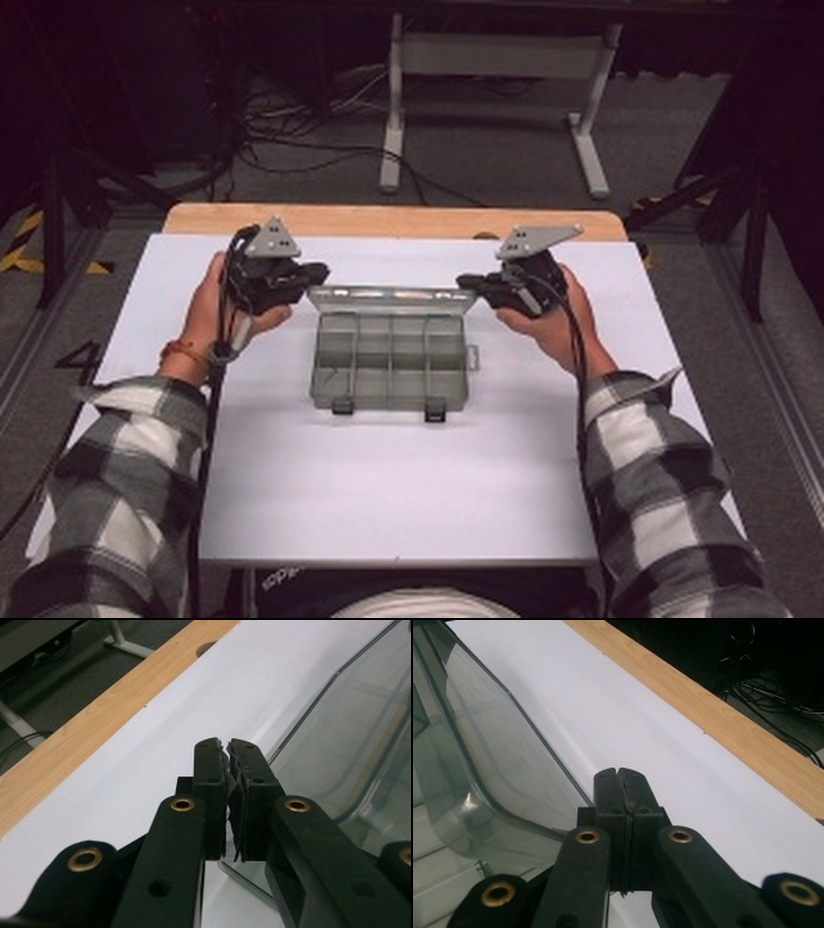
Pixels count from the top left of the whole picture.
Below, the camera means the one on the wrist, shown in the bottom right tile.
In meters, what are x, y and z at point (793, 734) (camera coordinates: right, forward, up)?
(0.879, 1.485, 0.198)

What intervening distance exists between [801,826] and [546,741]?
0.250 meters

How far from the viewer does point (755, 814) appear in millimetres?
258

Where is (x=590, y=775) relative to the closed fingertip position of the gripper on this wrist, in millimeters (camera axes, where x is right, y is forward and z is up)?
(-25, 149, 7)

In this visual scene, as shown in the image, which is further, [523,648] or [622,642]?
[622,642]

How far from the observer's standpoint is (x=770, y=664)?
1846mm

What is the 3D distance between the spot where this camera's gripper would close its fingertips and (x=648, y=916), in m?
0.118

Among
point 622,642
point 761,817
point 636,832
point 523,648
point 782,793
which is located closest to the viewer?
point 636,832

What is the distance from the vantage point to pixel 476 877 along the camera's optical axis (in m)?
0.157

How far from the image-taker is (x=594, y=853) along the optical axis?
6.6 cm

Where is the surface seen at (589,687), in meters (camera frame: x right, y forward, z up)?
(-0.038, 0.355, 0.111)

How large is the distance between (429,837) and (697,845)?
0.615 ft

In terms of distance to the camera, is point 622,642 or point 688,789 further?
point 622,642

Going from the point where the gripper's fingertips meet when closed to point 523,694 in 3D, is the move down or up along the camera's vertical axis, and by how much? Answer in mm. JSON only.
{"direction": "up", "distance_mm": 107}

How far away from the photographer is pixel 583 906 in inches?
1.99

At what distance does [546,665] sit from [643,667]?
155 millimetres

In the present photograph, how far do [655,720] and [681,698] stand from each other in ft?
0.313

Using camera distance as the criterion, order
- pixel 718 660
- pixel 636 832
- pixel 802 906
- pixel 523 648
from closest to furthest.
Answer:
pixel 802 906
pixel 636 832
pixel 523 648
pixel 718 660

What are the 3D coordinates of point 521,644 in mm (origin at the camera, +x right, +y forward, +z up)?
(-145, 404, 193)

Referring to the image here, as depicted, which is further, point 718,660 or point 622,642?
point 718,660

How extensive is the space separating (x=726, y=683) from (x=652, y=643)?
476 millimetres

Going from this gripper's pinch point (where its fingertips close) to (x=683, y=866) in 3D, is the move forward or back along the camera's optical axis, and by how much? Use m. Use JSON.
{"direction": "back", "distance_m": 0.051}

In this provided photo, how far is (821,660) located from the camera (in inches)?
52.86

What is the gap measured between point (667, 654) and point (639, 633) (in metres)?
0.190

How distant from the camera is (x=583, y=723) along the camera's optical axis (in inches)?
12.13

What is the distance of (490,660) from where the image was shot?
36.7cm

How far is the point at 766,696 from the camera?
5.451 ft
